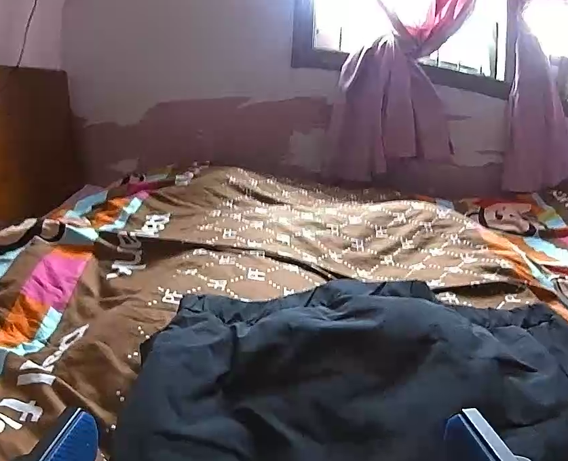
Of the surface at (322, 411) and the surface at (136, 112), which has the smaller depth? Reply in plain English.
Of the surface at (322, 411) and the surface at (136, 112), the lower depth value goes to the surface at (322, 411).

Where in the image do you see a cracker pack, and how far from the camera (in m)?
No cracker pack in view, so I can't say.

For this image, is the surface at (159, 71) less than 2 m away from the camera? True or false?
True.

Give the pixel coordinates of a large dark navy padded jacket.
(346, 418)

